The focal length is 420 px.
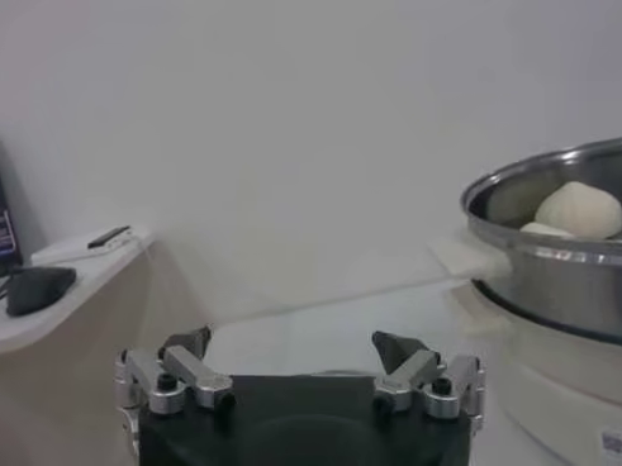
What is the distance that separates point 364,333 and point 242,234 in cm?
26.7

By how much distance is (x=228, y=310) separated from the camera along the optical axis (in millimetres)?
773

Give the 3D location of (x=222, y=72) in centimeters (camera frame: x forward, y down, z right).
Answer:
(65.7, -25.6, -14.3)

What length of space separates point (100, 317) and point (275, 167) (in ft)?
1.51

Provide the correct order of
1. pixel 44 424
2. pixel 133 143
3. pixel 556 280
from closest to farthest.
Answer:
pixel 556 280
pixel 133 143
pixel 44 424

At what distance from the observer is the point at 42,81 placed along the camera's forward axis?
671 millimetres

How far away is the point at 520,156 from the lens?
67.2 cm

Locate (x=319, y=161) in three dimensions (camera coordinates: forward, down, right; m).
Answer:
(0.690, -0.117, 0.013)

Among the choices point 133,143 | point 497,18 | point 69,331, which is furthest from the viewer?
point 69,331

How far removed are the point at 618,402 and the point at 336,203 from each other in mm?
465

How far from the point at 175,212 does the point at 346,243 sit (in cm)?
30.6

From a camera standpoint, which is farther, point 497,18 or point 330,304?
point 330,304

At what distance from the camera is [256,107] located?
669 mm

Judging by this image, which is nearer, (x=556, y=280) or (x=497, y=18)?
(x=556, y=280)

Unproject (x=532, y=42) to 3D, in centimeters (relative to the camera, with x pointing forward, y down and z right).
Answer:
(62.3, -27.3, 31.7)

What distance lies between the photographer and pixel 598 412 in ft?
1.08

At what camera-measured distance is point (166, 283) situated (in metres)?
0.76

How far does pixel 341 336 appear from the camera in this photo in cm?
64.7

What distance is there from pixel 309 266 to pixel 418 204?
212 mm

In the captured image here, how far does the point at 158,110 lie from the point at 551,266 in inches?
23.91

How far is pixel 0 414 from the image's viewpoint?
0.87 meters

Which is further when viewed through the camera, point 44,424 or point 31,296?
point 44,424

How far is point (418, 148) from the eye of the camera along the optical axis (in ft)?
2.22
